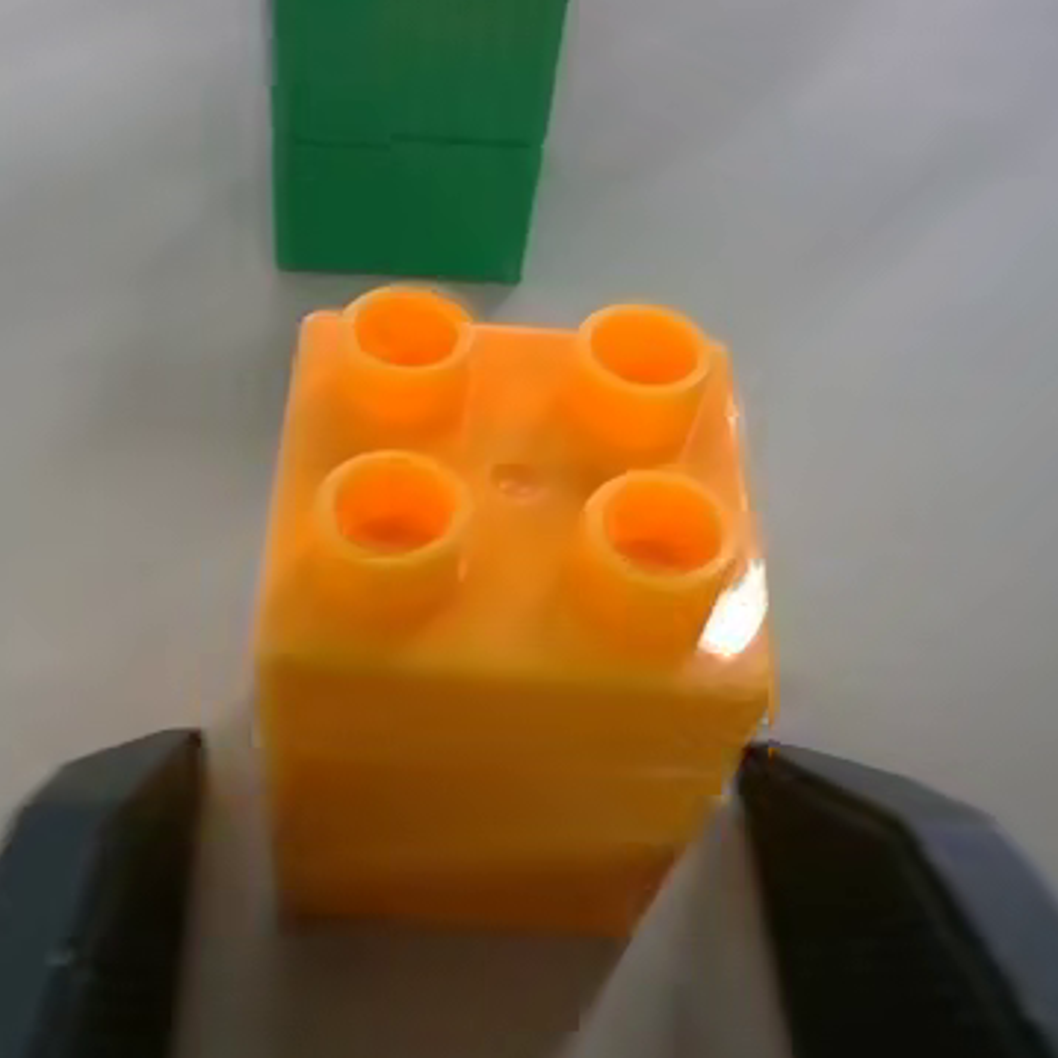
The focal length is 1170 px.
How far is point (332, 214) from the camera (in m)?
0.136
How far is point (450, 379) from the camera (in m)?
0.081
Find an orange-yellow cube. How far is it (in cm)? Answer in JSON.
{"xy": [509, 613], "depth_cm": 7.5}
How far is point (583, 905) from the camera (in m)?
0.092
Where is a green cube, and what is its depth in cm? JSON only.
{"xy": [421, 125], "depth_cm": 12.7}
